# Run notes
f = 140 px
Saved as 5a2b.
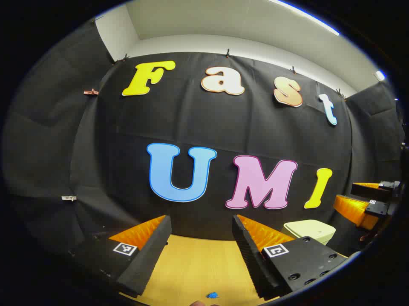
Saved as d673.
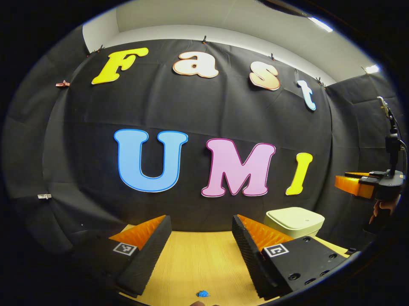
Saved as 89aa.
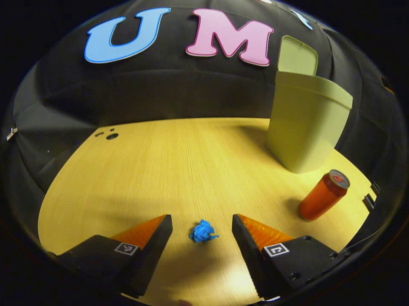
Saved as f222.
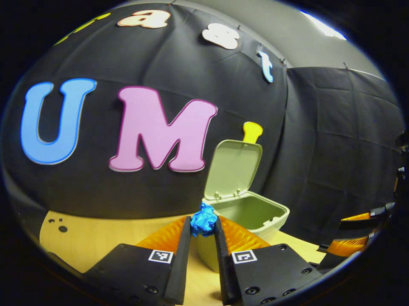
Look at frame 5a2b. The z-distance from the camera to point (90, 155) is five hundred seventy-seven millimetres.
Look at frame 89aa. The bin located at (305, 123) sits two hundred forty-eight millimetres from the camera.
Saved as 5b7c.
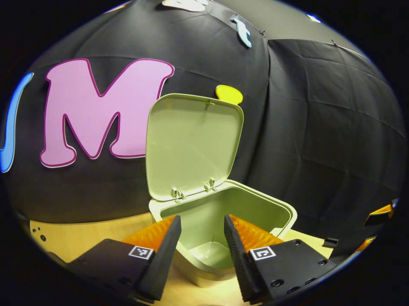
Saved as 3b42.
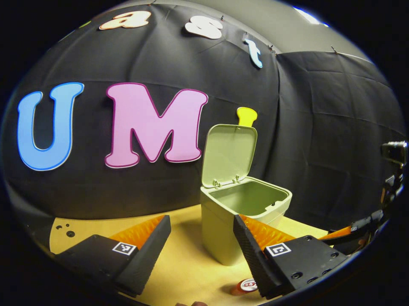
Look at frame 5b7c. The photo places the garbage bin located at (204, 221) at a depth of three hundred twenty-six millimetres.
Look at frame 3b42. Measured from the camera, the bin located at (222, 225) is two hundred seventy-one millimetres away.
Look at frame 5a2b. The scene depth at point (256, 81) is six hundred seventy-eight millimetres.
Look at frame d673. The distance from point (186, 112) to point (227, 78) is three hundred fifteen millimetres.
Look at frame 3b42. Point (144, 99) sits three hundred sixty-seven millimetres from the camera.
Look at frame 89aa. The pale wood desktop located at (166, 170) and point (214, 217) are one hundred sixty-three millimetres apart.
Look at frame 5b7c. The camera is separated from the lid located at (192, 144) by two hundred twenty-seven millimetres.
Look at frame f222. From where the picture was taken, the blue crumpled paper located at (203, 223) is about one hundred sixteen millimetres away.
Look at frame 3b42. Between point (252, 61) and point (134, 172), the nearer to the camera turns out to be point (134, 172).
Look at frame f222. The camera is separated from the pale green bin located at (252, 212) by four hundred twenty-eight millimetres.
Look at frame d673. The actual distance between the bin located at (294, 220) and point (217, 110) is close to six hundred twenty millimetres.
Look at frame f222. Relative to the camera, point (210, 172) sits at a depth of three hundred sixty-one millimetres.
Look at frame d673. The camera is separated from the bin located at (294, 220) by three hundred sixty millimetres.
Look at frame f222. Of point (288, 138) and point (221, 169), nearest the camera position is point (221, 169).
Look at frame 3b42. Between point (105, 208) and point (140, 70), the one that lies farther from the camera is point (105, 208).
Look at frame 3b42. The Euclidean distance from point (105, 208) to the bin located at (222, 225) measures four hundred forty-four millimetres.
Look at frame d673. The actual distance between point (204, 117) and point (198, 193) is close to three hundred ninety-nine millimetres.
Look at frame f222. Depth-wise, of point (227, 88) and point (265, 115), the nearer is point (227, 88).
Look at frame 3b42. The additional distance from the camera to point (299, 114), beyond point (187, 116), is two hundred seventy-seven millimetres.
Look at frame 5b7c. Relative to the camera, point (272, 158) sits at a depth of seven hundred forty-one millimetres.
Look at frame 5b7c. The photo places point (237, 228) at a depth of one hundred two millimetres.
